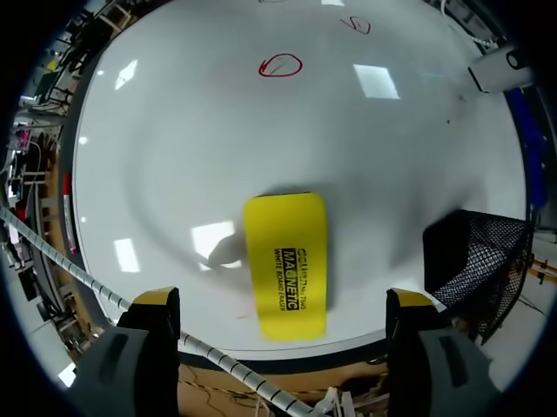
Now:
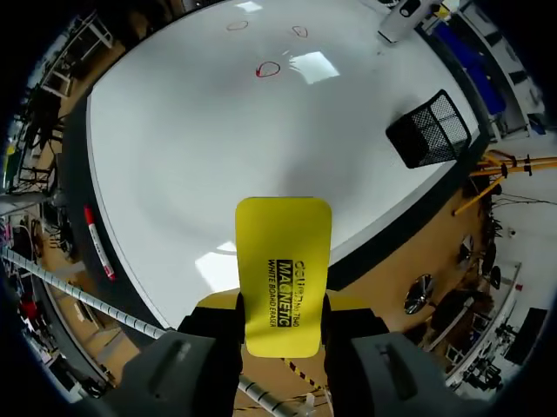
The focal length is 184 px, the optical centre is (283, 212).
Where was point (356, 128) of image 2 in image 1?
[383, 212]
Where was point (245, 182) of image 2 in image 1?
[185, 238]
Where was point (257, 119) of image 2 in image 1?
[227, 147]
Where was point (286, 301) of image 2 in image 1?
moved
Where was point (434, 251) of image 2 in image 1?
hidden
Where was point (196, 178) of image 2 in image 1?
[139, 204]
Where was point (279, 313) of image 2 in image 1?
moved
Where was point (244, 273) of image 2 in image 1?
moved
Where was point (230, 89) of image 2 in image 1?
[213, 85]
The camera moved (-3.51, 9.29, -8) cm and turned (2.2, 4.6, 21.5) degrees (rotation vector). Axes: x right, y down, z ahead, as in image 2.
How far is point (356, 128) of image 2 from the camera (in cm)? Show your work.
Match in image 1: (383, 212)
Lens distortion: too large to triangulate
Depth ≈ 21.7 cm
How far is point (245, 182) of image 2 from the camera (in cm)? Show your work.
Match in image 1: (185, 238)
Lens distortion: too large to triangulate
Depth ≈ 21.1 cm
